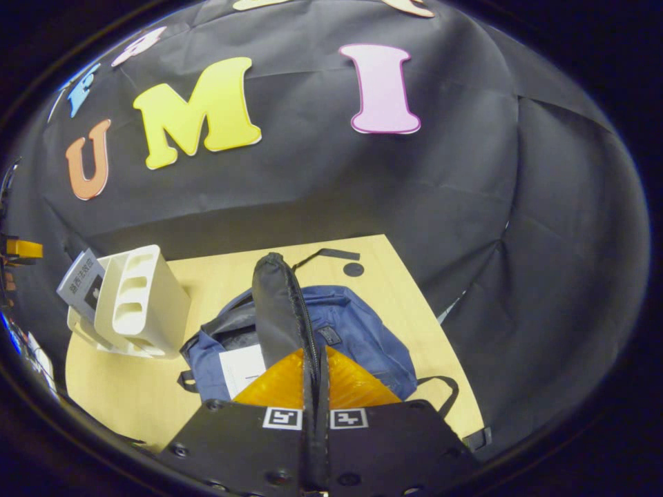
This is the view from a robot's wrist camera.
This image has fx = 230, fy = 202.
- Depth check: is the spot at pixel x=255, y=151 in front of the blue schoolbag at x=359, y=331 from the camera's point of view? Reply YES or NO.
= NO
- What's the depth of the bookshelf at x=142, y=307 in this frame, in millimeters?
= 304
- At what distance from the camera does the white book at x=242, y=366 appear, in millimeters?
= 329
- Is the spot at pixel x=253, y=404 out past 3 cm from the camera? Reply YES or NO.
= YES
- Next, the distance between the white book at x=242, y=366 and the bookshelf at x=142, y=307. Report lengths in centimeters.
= 23
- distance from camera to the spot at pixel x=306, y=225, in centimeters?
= 66
